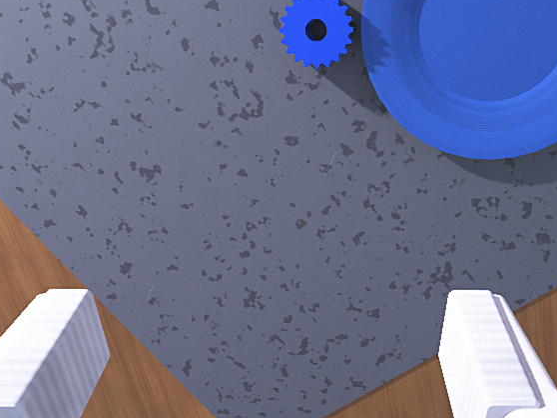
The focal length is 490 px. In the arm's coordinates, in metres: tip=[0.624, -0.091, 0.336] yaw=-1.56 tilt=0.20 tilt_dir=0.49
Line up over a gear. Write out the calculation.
Gear: at (303, 35)
Going straight down, the gripper lands at: (345, 107)
Offset right in the picture ≈ -0.024 m
Offset up in the picture ≈ 0.048 m
Picture right, in the arm's axes = (cos(yaw), sin(yaw)) = (cos(-1.56), sin(-1.56)) = (0.011, -1.000)
Picture up, in the arm's axes = (-sin(yaw), cos(yaw)) = (1.000, 0.011)
Move = offset right × picture right + offset up × picture up = -0.024 × (0.011, -1.000) + 0.048 × (1.000, 0.011) = (0.048, 0.025) m
Target = tip + move = (0.624, -0.091) + (0.048, 0.025) = (0.672, -0.066) m
Length of the move = √(0.048² + 0.025²) = 0.054 m
Lined up before the move (within 0.02 m)? 0.054 ≥ 0.02, so no
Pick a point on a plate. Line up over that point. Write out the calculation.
Plate: at (502, 27)
Going straight down, the gripper lands at: (345, 107)
Offset right in the picture ≈ 0.099 m
Offset up in the picture ≈ 0.054 m
Picture right, in the arm's axes = (cos(yaw), sin(yaw)) = (cos(-1.56), sin(-1.56)) = (0.011, -1.000)
Picture up, in the arm's axes = (-sin(yaw), cos(yaw)) = (1.000, 0.011)
Move = offset right × picture right + offset up × picture up = 0.099 × (0.011, -1.000) + 0.054 × (1.000, 0.011) = (0.055, -0.098) m
Target = tip + move = (0.624, -0.091) + (0.055, -0.098) = (0.679, -0.189) m
Length of the move = √(0.055² + (-0.098)²) = 0.112 m
Lined up before the move (within 0.02 m)? 0.112 ≥ 0.02, so no
